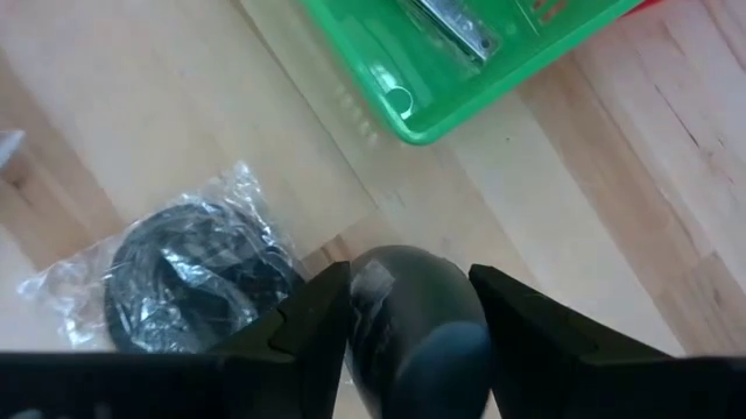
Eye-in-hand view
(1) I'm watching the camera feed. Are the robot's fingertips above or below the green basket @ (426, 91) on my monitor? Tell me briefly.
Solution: The robot's fingertips appear below the green basket @ (426, 91) in the camera image.
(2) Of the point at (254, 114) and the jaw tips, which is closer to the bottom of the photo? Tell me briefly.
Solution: The jaw tips are closer to the bottom edge than the point at (254, 114).
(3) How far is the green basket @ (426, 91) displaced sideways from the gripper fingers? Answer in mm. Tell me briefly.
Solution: About 13 mm to the right, I think.
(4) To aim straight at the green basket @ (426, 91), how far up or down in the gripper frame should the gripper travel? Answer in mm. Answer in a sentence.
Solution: You need 46 mm up.
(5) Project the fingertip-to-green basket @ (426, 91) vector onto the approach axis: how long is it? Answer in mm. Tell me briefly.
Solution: Approx. 86 mm.
